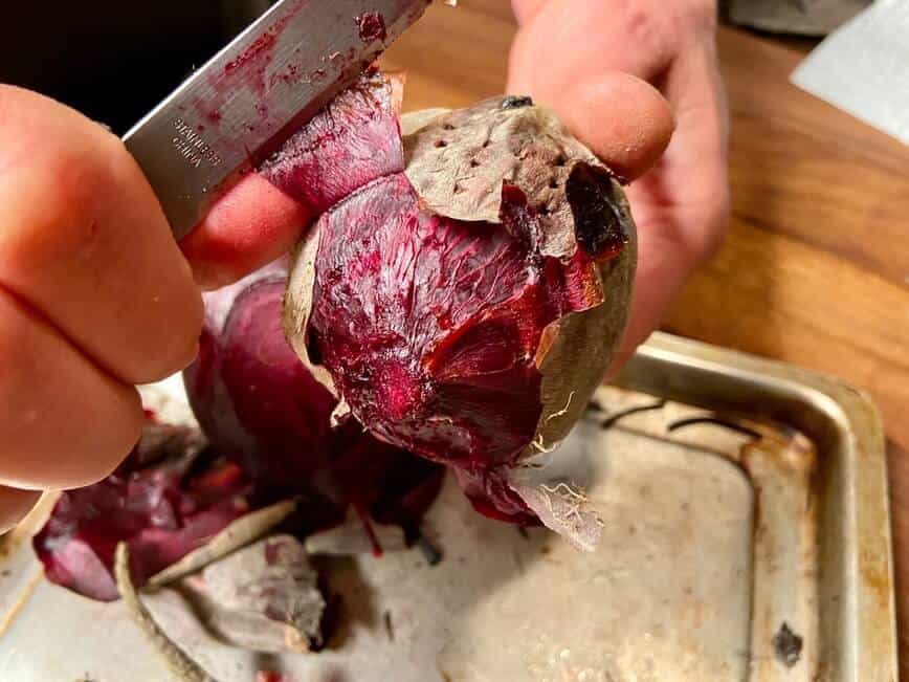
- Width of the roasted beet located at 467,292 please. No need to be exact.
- 7 centimeters
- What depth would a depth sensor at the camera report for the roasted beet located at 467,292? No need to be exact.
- 28 centimeters
